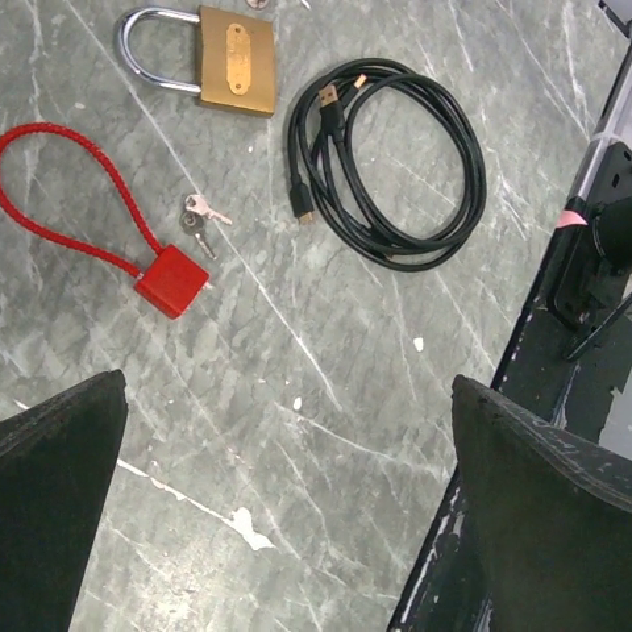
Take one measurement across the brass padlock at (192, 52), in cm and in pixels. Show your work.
Actual span ~ 10.0 cm
Opposite edges: (117, 35), (275, 71)
Apparent span = sqrt((275 - 117)**2 + (71 - 35)**2) = 162 px
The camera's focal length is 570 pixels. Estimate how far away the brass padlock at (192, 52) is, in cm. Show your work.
Depth = focal length * actual span / apparent span = 570 * 10.0 / 162 = 35.2 cm
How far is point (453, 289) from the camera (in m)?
0.44
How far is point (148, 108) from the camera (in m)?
0.36
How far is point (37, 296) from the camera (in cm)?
31.5
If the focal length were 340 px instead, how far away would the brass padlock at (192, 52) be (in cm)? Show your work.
Depth = focal length * actual span / apparent span = 340 * 10.0 / 162 = 21.0 cm
